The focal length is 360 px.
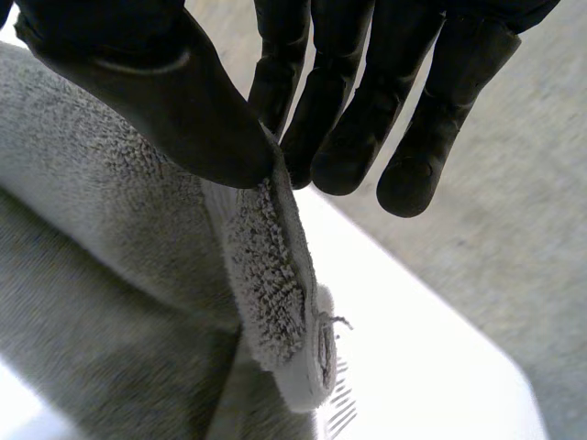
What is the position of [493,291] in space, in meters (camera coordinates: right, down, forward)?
(0.374, 0.138, 0.658)

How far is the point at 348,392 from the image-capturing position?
0.330 meters

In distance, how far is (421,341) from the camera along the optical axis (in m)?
0.500

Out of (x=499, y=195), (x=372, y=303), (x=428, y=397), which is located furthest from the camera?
(x=499, y=195)

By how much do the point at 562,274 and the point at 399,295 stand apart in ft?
0.947

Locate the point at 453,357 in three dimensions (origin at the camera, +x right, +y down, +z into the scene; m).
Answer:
(0.237, 0.203, 0.521)

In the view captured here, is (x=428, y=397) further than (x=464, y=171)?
No

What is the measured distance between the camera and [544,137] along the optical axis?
583 millimetres

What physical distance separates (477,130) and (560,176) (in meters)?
0.149

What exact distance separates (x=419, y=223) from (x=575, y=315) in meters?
0.299

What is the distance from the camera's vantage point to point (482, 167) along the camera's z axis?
626 mm

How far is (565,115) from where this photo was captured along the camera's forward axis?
0.566 metres

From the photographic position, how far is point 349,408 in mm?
316

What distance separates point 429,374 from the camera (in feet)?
1.453

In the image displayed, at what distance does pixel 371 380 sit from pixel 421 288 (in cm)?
35.7

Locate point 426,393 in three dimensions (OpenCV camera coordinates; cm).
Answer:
(15.3, 20.0, 40.5)

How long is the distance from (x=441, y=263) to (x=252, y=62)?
1.832 ft

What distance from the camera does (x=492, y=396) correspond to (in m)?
0.503

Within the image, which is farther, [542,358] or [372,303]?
[542,358]

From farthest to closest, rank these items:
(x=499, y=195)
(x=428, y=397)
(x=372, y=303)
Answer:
(x=499, y=195), (x=372, y=303), (x=428, y=397)

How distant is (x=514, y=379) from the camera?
23.72 inches

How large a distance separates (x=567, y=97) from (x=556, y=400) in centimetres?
53.0

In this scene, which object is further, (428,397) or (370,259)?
(370,259)
